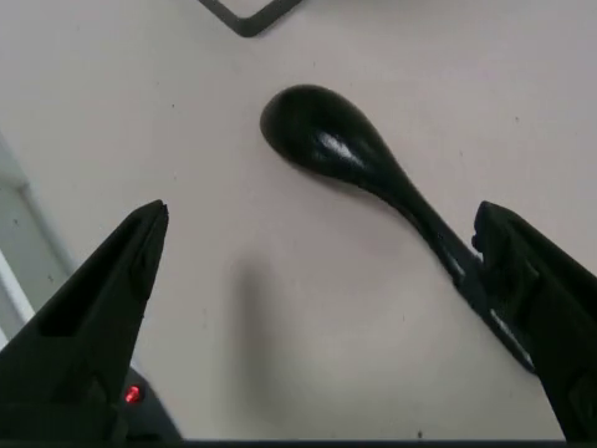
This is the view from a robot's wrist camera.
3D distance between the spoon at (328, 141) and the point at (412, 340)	91 mm
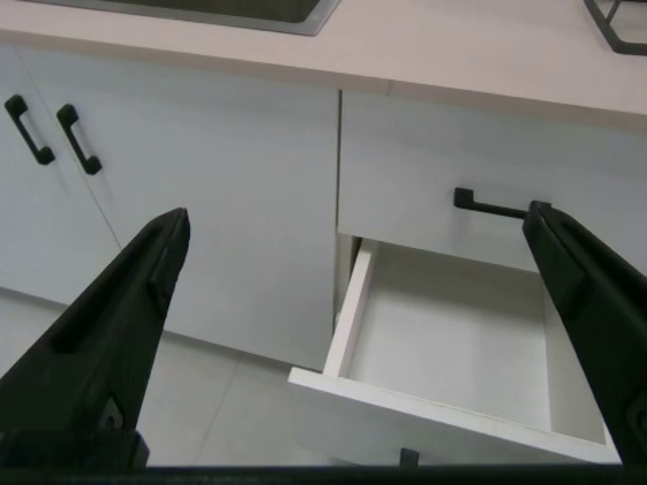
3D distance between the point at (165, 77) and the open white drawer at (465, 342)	552 mm
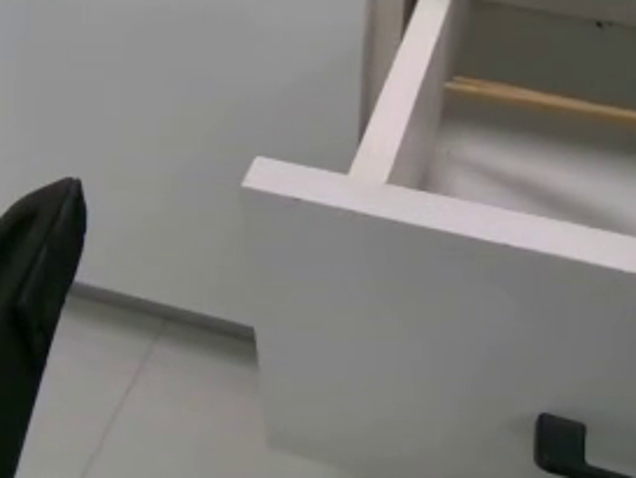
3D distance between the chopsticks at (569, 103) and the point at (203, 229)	314 mm
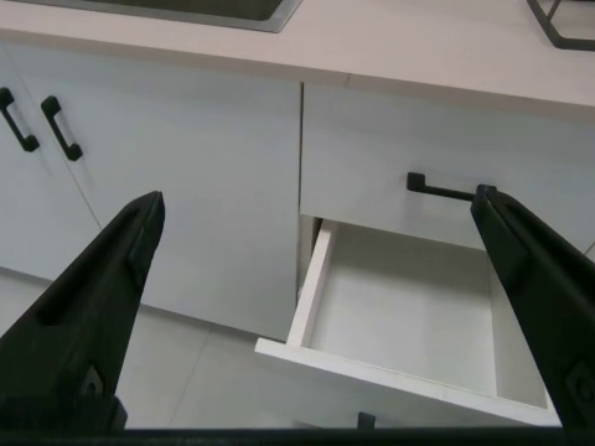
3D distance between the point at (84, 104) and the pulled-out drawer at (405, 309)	583 mm
